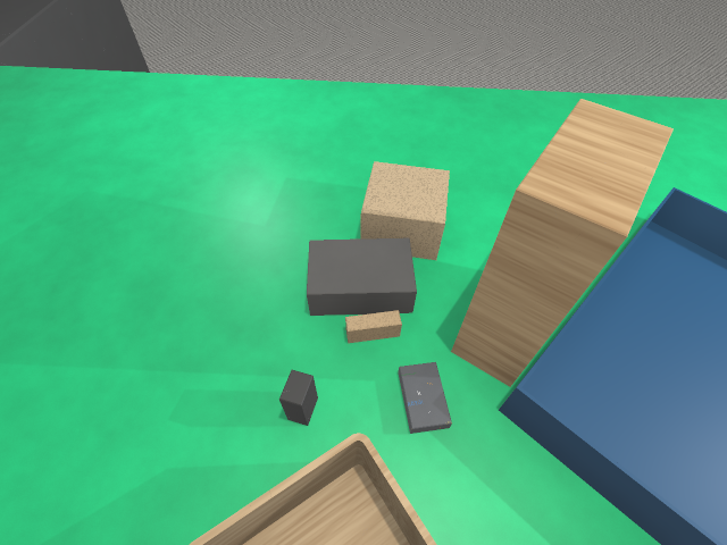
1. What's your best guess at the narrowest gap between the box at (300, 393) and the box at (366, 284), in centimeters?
Approx. 8.8 centimeters.
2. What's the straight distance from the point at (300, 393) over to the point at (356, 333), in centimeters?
Approx. 9.7 centimeters.
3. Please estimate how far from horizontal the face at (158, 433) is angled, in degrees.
Approx. 0°.
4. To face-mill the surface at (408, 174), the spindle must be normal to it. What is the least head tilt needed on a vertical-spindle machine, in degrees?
Approx. 0°.
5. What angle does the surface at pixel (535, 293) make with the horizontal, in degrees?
Approx. 90°.
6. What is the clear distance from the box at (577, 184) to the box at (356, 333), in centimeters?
Approx. 5.6 centimeters.
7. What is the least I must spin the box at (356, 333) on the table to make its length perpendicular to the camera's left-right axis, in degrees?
Approx. 81°.
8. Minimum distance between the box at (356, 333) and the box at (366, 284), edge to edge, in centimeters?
Approx. 1.2 centimeters.
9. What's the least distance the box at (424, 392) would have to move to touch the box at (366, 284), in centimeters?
Approx. 6.7 centimeters.
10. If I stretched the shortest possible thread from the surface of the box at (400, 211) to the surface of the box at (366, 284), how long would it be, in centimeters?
Approx. 0.7 centimeters.
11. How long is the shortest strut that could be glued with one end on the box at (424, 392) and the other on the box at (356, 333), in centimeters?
Approx. 4.0 centimeters.
